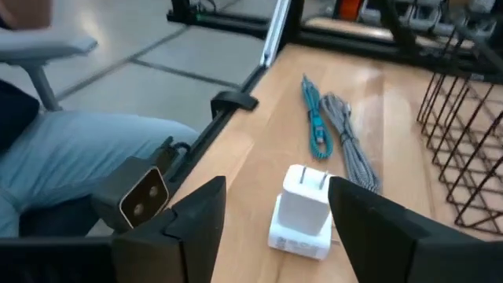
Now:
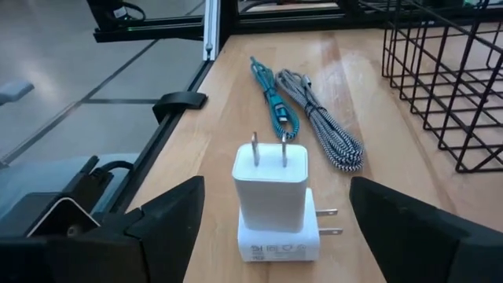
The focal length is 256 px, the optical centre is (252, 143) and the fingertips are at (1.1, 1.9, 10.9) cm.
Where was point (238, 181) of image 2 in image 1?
[285, 191]
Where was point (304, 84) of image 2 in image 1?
[345, 111]
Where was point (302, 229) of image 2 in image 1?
[318, 235]
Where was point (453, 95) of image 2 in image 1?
[472, 155]
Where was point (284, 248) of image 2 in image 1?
[302, 244]
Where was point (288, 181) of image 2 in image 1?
[320, 201]
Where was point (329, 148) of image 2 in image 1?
[353, 175]
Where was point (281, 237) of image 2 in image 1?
[302, 236]
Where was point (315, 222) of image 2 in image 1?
[330, 232]
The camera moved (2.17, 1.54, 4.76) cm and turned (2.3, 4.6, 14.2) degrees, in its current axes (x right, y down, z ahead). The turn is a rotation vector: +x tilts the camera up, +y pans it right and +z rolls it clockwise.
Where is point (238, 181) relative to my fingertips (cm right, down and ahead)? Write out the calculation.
In image 1: (285, 191)
Lens distortion: small
Without the rotation = (285, 191) rotated by (-2.3, -4.6, -14.2) degrees = (277, 194)
Parallax in x = 277 − 238 = 39 px
Pixels from centre = 277 − 252 = 25 px
Depth = (focal length × move right − pixels from centre × move ahead) ÷ parallax = (256 × 2.17 − 25 × 4.76) ÷ 39 = (555.52 − 119) ÷ 39 = 436.52 ÷ 39 = 11.2 cm
Right of the camera = (x − centre x) × depth ÷ focal length = (238 − 252) × 11.2 ÷ 256 = -0.6 cm
Down from the camera = (y − centre y) × depth ÷ focal length = (181 − 143) × 11.2 ÷ 256 = 1.7 cm
Offset = (right, down, depth) − fingertips = (-0.6, 1.7, 11.2) − (1.1, 1.9, 10.9) = (-1.7, -0.2, 0.3) cm
If I closed now, would that point be between the fingertips? yes
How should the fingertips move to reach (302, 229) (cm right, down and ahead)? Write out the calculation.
In image 1: (318, 235)
Lens distortion: small
Without the rotation = (318, 235) rotated by (-2.3, -4.6, -14.2) degrees = (319, 228)
Parallax in x = 319 − 302 = 17 px
Pixels from centre = 319 − 252 = 67 px
Depth = (focal length × move right − pixels from centre × move ahead) ÷ parallax = (256 × 2.17 − 67 × 4.76) ÷ 17 = (555.52 − 318.92) ÷ 17 = 236.6 ÷ 17 = 13.9 cm
Right of the camera = (x − centre x) × depth ÷ focal length = (302 − 252) × 13.9 ÷ 256 = 2.7 cm
Down from the camera = (y − centre y) × depth ÷ focal length = (229 − 143) × 13.9 ÷ 256 = 4.7 cm
Offset = (right, down, depth) − fingertips = (2.7, 4.7, 13.9) − (1.1, 1.9, 10.9) = (1.6, 2.8, 3.0) cm
If I closed now, would that point be between the fingertips? no
